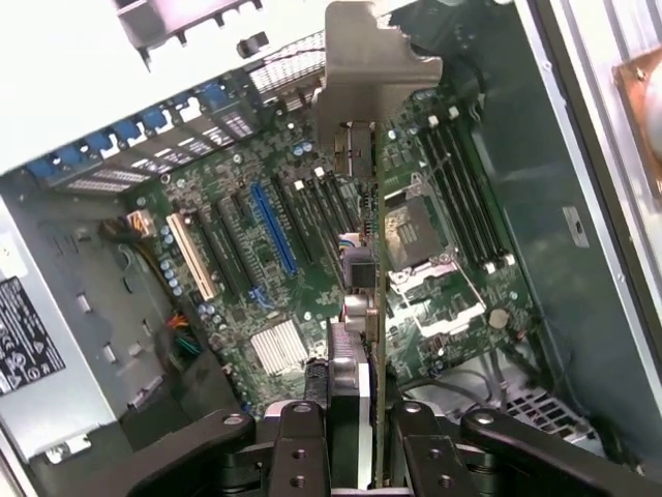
What is the depth value of the motherboard at (x=309, y=259) in inches? Reply in plain English.
The camera sees the motherboard at (x=309, y=259) at a depth of 15.2 inches.

how far between the motherboard at (x=309, y=259) and the spot at (x=642, y=211)
Report lengths in inches. Reply in plain English.
The distance of the motherboard at (x=309, y=259) from the spot at (x=642, y=211) is about 13.8 inches.

Give me the direct distance from the spot at (x=300, y=23) to the spot at (x=267, y=209). Report lengths in inches. Reply in plain English.
A straight line from the spot at (x=300, y=23) to the spot at (x=267, y=209) would be 7.1 inches long.

Need the closer of the spot at (x=239, y=246) and the spot at (x=589, y=290) to the camera. Reply in plain English.
Of the spot at (x=239, y=246) and the spot at (x=589, y=290), the shallower in depth is the spot at (x=589, y=290).

Which is farther out, the spot at (x=300, y=23) or the spot at (x=267, y=209)? Reply in plain English.
Of the spot at (x=300, y=23) and the spot at (x=267, y=209), the one farther from the camera is the spot at (x=267, y=209).

Report the depth value at the spot at (x=642, y=211). Report lengths in inches. Reply in plain English.
The depth at the spot at (x=642, y=211) is 16.5 inches.

Is the spot at (x=521, y=265) further back in the scene than the spot at (x=549, y=179)? Answer yes or no.
yes

